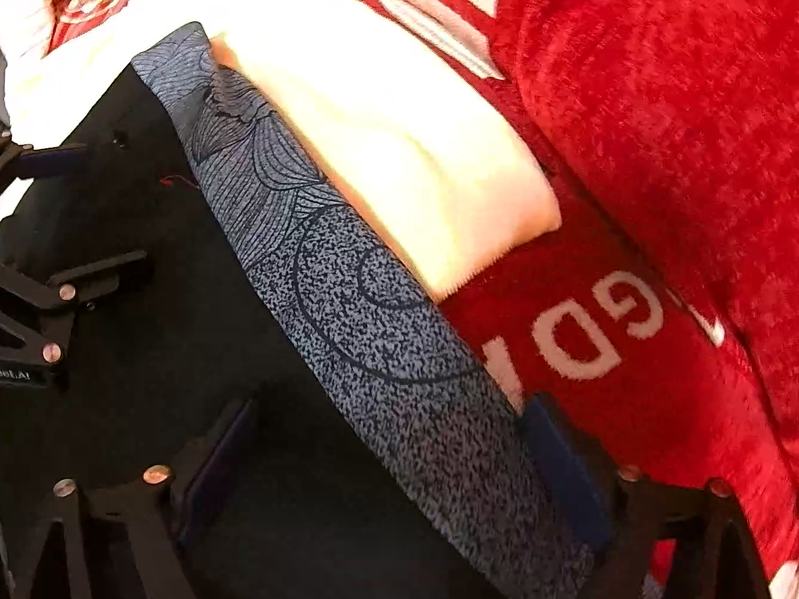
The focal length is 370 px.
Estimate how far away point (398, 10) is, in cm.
17.2
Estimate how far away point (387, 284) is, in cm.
11.1
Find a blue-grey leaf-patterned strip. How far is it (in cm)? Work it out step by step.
Location: (388, 360)
Edge pixels: (311, 369), (419, 287)
Span in pixels = √((419 - 311)² + (369 - 287)²) = 136 px
True span ≈ 4.1 cm
Depth = focal length × true span / span in pixels = 370 × 4.1 / 136 = 11.2 cm
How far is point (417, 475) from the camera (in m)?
0.093
